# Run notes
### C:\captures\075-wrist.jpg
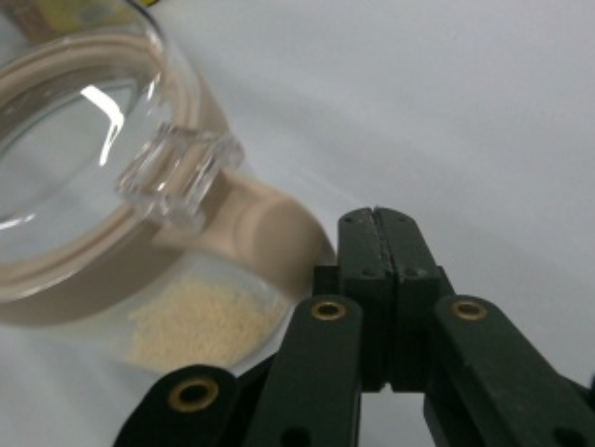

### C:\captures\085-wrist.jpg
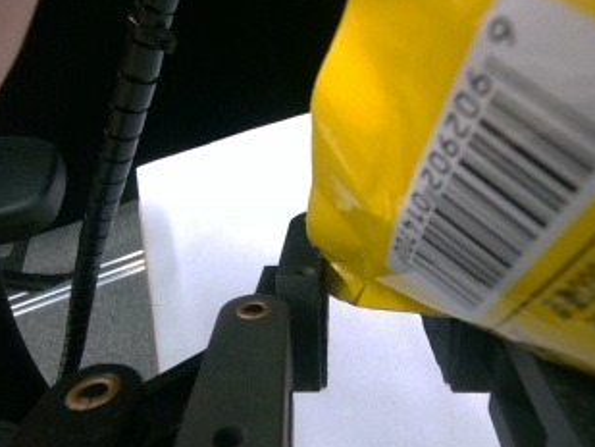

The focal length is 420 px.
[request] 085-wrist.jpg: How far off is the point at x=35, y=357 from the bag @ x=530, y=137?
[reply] Straight line: 50.6 inches.
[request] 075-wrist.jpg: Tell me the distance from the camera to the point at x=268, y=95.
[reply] I'd estimate 9.2 inches.
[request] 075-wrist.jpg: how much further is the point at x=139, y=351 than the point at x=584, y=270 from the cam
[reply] The point at x=139, y=351 is farther by 1.2 inches.
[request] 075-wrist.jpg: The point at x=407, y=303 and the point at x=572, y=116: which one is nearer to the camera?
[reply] Pretty sure it's the point at x=407, y=303.
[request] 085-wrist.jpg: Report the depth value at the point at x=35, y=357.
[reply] 43.0 inches.
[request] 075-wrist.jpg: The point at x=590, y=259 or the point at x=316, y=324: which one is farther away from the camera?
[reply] I think the point at x=590, y=259.
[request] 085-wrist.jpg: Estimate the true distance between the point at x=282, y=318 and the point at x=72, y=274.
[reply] About 52.9 inches apart.
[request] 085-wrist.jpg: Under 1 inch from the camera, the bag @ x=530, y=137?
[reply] no
